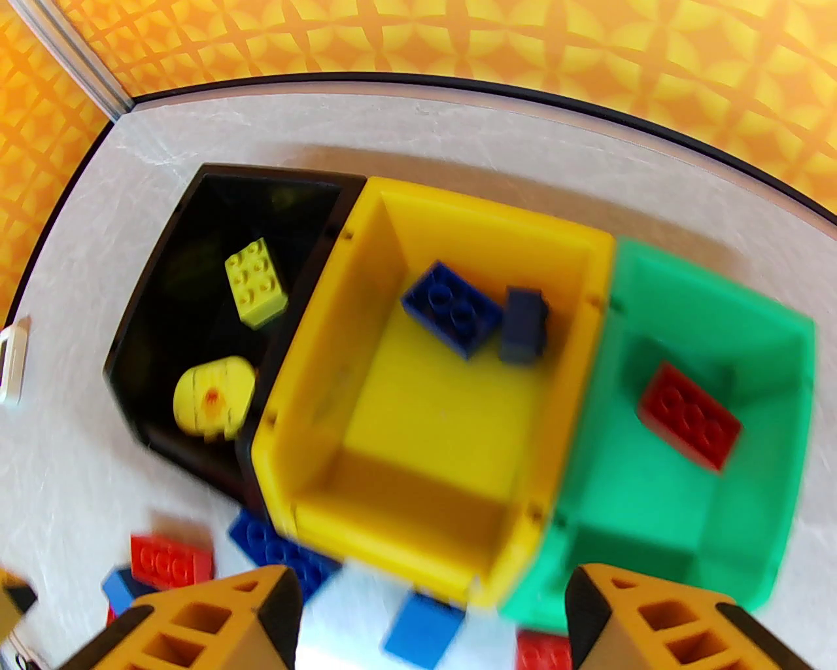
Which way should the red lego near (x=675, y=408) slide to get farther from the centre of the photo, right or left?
Right.
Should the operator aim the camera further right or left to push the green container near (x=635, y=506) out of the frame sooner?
Left.
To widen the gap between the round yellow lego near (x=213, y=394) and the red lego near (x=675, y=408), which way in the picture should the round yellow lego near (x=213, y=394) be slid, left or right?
Left.
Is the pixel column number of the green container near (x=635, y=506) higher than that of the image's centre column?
Yes.
